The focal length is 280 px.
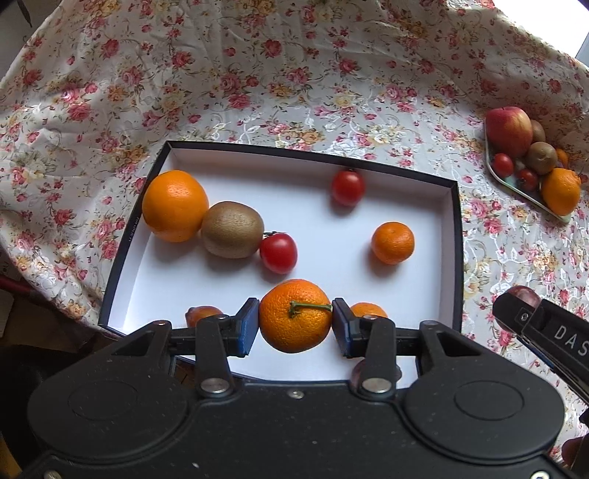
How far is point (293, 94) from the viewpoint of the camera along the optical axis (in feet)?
1.131

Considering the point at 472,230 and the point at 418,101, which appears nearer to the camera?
the point at 472,230

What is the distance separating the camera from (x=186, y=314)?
8.58 inches

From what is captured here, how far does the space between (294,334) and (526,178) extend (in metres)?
0.371

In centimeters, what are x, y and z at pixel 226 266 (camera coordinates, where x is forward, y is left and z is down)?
(26.2, 6.9, 2.5)

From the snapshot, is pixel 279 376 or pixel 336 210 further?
pixel 336 210

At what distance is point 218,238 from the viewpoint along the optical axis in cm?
23.1

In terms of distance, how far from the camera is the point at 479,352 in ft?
0.220

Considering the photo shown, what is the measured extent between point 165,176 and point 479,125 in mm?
440

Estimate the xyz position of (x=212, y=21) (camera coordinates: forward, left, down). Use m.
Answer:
(0.248, 0.105, -0.270)

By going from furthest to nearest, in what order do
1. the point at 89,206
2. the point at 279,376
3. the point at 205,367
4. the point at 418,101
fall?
the point at 418,101 → the point at 89,206 → the point at 279,376 → the point at 205,367

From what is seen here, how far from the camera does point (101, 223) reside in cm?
29.2

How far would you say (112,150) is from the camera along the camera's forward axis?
0.294m

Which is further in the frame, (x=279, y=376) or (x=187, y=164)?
(x=187, y=164)

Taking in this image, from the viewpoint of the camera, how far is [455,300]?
8.49 inches

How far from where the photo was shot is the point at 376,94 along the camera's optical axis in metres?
0.350

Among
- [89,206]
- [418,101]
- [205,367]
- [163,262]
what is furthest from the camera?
[418,101]

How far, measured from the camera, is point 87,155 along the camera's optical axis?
0.264 m

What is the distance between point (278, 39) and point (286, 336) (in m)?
0.352

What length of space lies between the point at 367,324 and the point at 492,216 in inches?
11.20

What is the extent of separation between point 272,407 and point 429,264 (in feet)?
0.810

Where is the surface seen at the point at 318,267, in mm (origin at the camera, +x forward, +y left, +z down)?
(259, -20, 26)

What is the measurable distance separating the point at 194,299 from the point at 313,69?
12.91 inches
